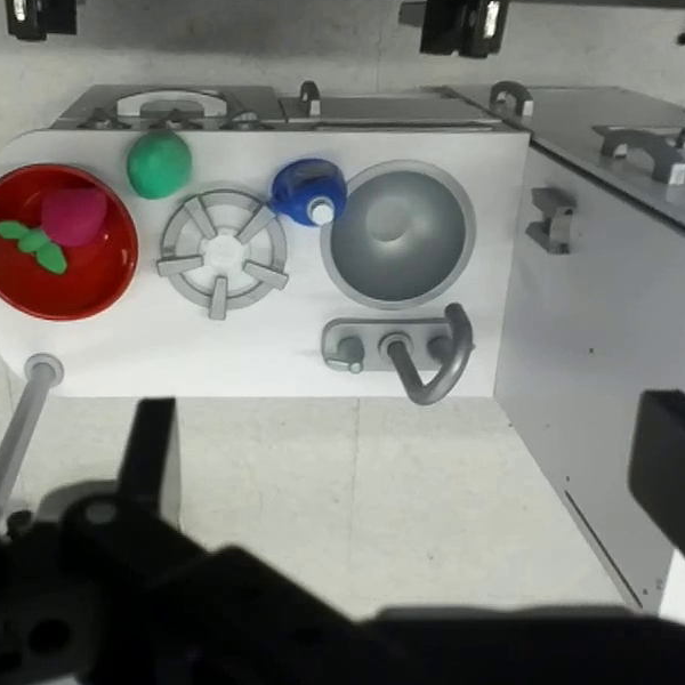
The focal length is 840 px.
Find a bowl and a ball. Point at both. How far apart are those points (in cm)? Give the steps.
Bowl: at (31, 292), depth ≈ 83.8 cm
Ball: at (160, 163), depth ≈ 79.3 cm
Gap across the image ≈ 18.0 cm
Depth gap = 83.8 - 79.3 = 4.5 cm
Total distance = sqrt(gap across the image^2 + depth gap^2) = sqrt(18.0^2 + 4.5^2) = 18.6 cm
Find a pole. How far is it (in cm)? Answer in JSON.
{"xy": [22, 421], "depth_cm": 83.7}
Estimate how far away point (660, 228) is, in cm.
58.0
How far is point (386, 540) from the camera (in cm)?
155.5
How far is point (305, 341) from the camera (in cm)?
92.0
